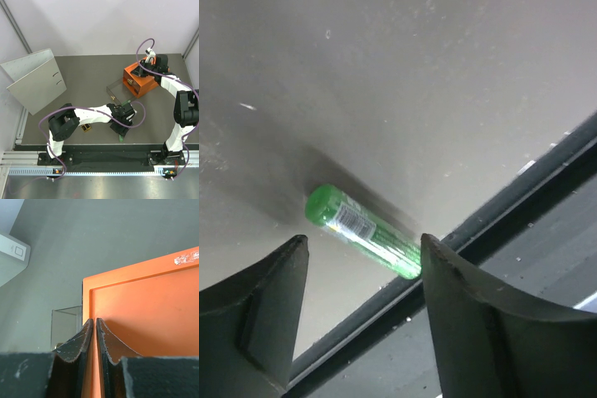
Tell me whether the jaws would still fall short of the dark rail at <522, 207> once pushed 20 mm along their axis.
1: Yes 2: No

1

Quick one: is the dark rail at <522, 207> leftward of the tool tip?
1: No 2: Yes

1

